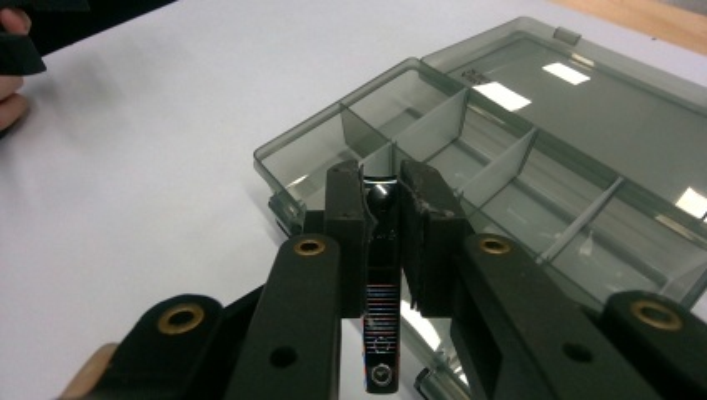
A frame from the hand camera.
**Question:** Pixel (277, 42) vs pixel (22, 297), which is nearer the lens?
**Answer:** pixel (22, 297)

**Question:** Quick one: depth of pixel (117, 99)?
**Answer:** 32.0 cm

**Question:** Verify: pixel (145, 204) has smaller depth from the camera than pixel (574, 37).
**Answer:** yes

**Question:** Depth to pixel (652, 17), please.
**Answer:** 34.0 cm

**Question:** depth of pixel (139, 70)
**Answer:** 34.3 cm

